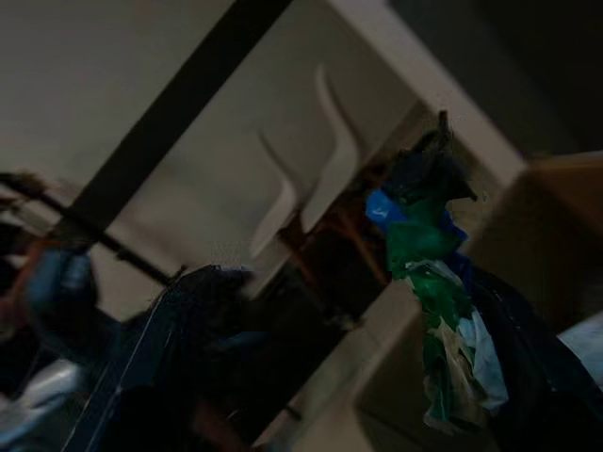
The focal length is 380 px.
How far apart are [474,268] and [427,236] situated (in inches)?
0.65

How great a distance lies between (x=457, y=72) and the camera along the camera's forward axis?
2.758 ft

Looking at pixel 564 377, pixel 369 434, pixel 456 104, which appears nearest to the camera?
pixel 564 377

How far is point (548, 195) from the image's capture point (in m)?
0.374

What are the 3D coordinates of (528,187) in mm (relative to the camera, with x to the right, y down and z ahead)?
(224, -33, 375)

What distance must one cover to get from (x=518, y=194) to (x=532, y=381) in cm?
35.6

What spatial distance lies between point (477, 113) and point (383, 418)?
741 millimetres

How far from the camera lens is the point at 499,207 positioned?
37.8 centimetres

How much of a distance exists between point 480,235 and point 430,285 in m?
0.319

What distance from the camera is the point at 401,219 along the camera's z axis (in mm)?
95

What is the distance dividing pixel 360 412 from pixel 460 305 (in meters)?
0.294

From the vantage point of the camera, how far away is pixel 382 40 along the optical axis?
0.837 metres

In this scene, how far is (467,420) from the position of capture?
89 mm

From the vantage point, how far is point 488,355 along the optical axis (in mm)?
80

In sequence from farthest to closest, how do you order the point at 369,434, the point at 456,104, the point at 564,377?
the point at 456,104
the point at 369,434
the point at 564,377

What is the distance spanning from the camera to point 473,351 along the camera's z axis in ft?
0.275

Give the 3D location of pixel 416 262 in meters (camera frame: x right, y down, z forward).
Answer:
(0.028, 0.010, 0.091)

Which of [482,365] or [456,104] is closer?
[482,365]

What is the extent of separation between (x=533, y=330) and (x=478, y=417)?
2.6 centimetres

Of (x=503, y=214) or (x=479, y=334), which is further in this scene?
(x=503, y=214)

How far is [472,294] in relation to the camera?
8.4 centimetres

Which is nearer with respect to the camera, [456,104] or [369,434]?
[369,434]

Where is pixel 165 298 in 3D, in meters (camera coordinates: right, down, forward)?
(-0.032, 0.018, 0.090)
